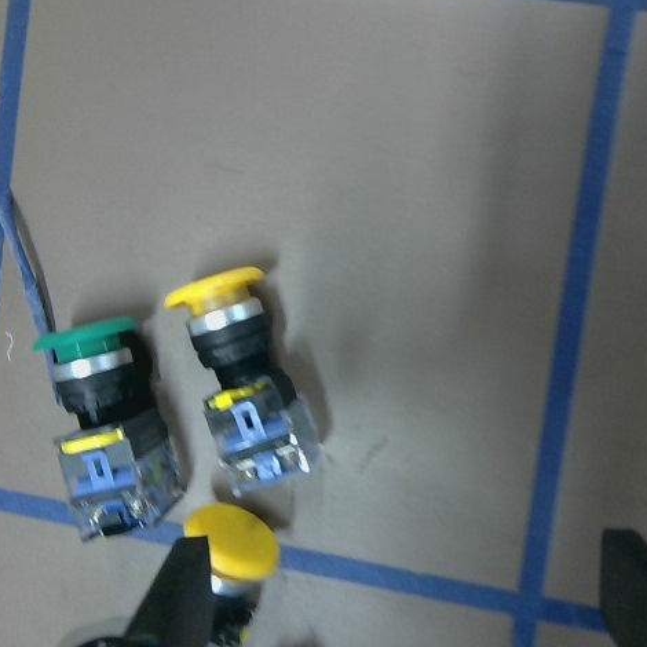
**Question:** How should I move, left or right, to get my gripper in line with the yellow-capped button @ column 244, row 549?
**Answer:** Easy: left.

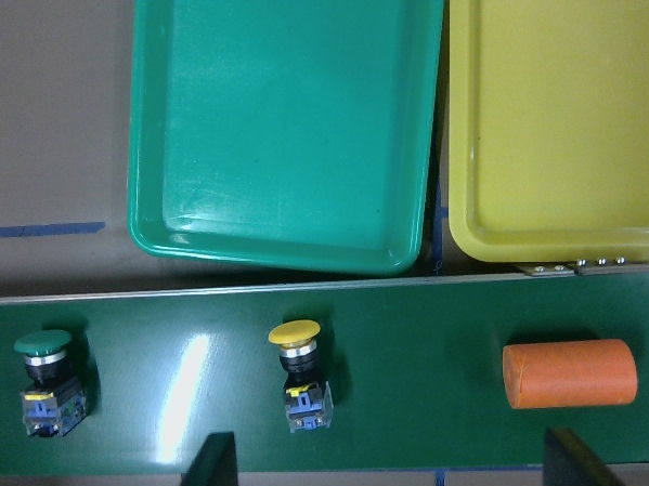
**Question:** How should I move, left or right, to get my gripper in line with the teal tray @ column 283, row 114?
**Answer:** Easy: left.

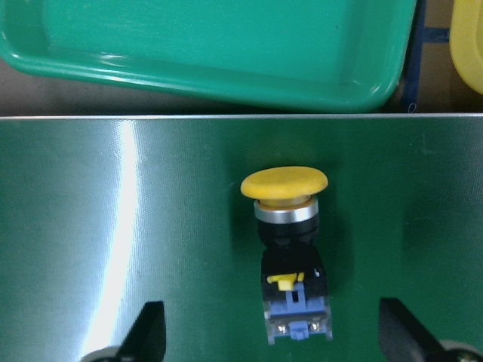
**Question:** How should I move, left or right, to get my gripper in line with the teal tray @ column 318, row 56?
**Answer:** Easy: right.

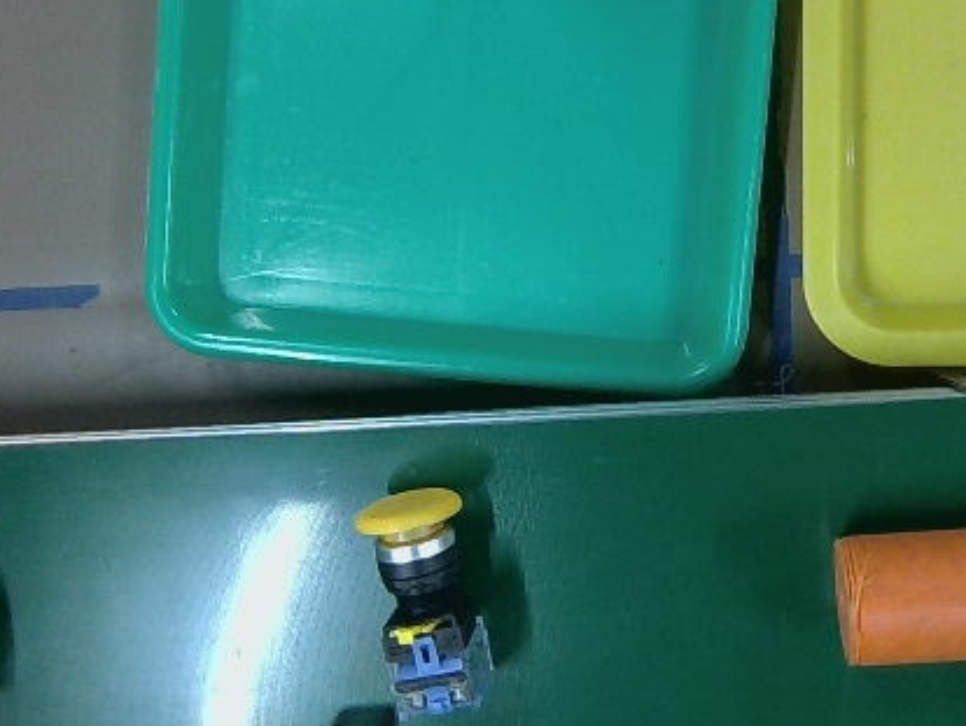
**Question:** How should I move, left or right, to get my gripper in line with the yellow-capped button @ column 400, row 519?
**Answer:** Easy: left.

